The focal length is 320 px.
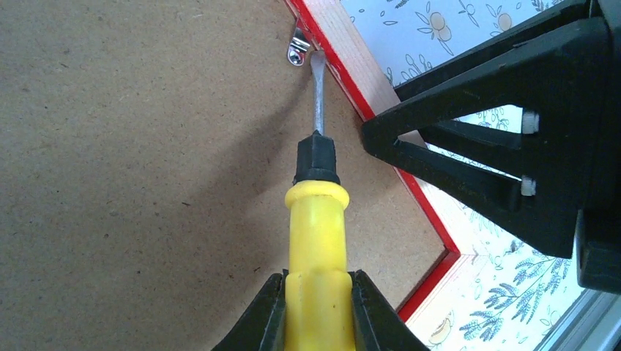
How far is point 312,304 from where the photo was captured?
2.79 inches

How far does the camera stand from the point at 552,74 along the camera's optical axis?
0.074m

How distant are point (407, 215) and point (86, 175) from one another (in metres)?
0.132

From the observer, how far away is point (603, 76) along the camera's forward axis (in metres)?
0.069

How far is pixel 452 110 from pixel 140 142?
0.337 ft

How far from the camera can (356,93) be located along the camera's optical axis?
135mm

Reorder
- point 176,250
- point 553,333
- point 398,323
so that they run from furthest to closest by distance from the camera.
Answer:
point 553,333 > point 176,250 > point 398,323

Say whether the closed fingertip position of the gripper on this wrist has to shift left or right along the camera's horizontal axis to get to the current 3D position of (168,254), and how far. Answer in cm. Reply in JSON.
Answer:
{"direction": "left", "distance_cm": 5.0}

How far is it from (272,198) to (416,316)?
0.091m

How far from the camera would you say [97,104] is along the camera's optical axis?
101 mm

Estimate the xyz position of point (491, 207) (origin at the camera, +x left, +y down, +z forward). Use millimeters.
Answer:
(-62, 11, 108)

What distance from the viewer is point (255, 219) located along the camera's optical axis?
0.120 metres

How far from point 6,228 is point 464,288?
0.637 ft

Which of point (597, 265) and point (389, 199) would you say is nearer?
point (597, 265)

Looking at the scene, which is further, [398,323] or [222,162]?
[222,162]

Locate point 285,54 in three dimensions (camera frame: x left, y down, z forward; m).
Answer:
(0.011, -0.049, 0.128)

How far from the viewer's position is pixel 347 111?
0.456ft

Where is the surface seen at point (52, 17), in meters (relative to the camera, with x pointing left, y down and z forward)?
(0.080, -0.048, 0.097)

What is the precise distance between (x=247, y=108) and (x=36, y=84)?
64mm

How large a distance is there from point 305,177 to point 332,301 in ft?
0.117

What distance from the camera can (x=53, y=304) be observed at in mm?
94

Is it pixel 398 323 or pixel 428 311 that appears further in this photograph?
pixel 428 311

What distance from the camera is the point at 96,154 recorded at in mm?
100

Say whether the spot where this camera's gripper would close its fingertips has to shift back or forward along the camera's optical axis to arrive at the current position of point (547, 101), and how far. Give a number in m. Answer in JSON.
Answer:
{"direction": "back", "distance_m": 0.017}

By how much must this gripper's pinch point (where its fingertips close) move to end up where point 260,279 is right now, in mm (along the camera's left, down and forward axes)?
(21, 5, 24)

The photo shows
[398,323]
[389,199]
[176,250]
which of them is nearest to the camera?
[398,323]

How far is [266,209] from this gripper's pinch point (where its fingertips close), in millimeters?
39
